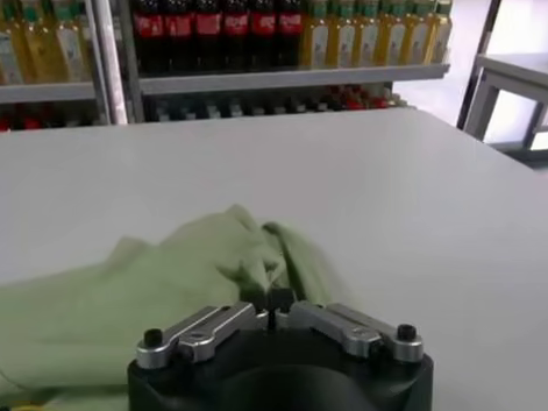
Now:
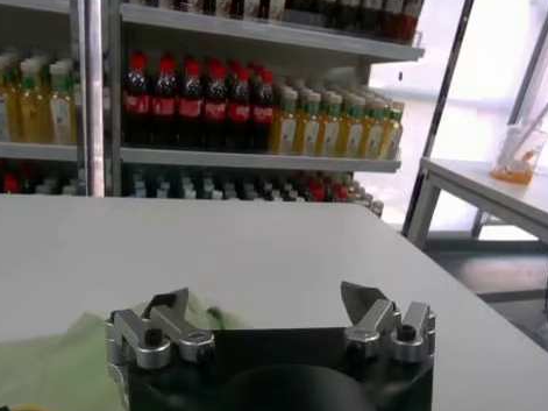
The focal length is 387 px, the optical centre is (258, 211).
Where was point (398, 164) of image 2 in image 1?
[446, 68]
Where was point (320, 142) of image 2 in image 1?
[357, 50]
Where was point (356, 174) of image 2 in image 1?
[396, 85]
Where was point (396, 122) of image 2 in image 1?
[443, 17]
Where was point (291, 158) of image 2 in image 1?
[324, 73]
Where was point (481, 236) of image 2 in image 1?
[533, 146]
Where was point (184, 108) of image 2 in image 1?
[201, 26]
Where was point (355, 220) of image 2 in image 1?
[412, 124]
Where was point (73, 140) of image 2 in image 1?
[88, 75]
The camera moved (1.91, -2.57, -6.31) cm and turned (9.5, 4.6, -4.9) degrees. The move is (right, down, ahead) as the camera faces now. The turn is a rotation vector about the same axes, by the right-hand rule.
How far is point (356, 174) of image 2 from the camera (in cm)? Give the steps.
Same point in image 1: (396, 85)
Lens distortion: small
Corrected for the turn = (396, 85) rotated by (-9.5, -4.6, 4.9) degrees = (365, 165)
Parallax in x = 365 - 356 = 9 px, too small to triangulate
Estimated depth ≈ 189.3 cm
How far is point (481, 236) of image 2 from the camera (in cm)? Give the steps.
Same point in image 1: (533, 146)
Lens distortion: small
Corrected for the turn = (533, 146) rotated by (-9.5, -4.6, 4.9) degrees = (488, 233)
Parallax in x = 488 - 481 = 7 px, too small to triangulate
Estimated depth ≈ 244.1 cm
